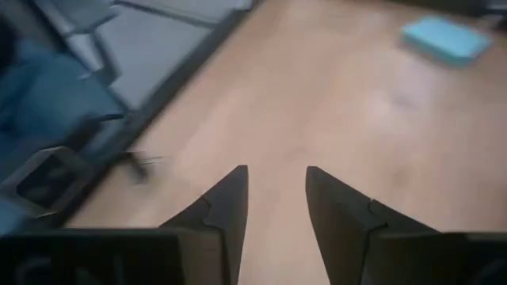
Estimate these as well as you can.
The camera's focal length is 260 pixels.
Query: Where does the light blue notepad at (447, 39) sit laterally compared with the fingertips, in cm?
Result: right 22.3 centimeters
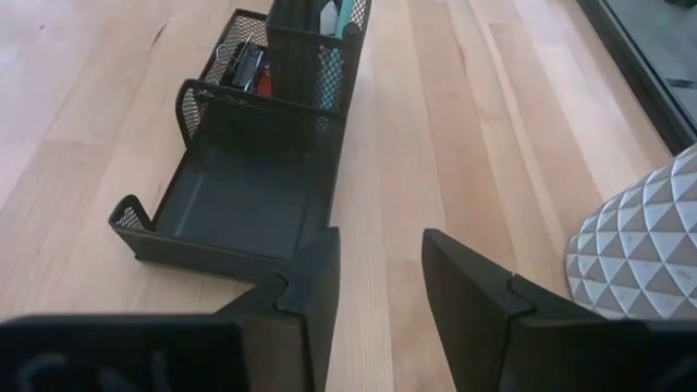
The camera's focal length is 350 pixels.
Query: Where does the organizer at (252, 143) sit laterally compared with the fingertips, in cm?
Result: left 8.0 centimeters
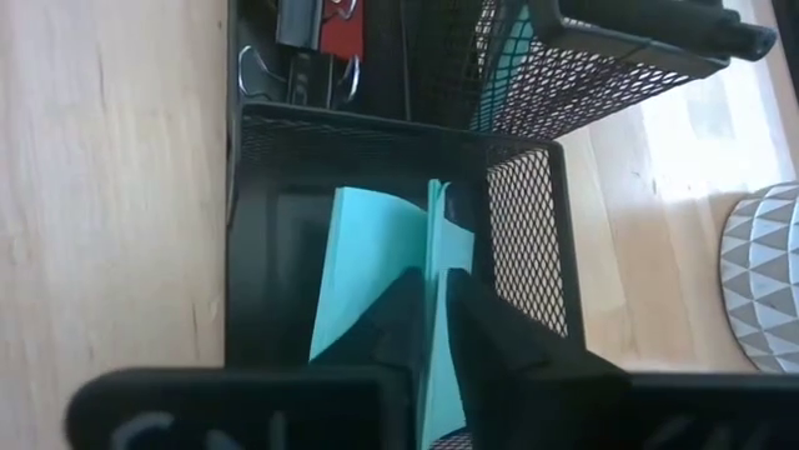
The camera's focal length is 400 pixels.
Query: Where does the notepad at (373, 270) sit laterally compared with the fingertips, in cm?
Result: left 1.7 centimeters
